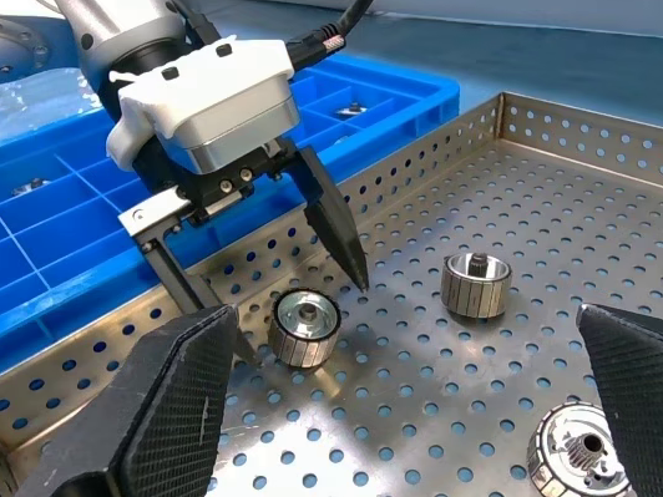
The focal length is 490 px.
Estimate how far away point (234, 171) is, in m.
0.220
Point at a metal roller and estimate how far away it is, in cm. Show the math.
Position in the image: (476, 280)
Endpoints: (441, 279), (508, 290)
Size in pixels = sqrt((508 - 441)**2 + (290 - 279)**2) = 68 px
Physical size ~ 3.4 cm
Depth = focal length * physical size / size in pixels = 490 * 3.4 / 68 = 24.5 cm
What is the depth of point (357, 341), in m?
0.257
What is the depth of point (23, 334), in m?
0.207
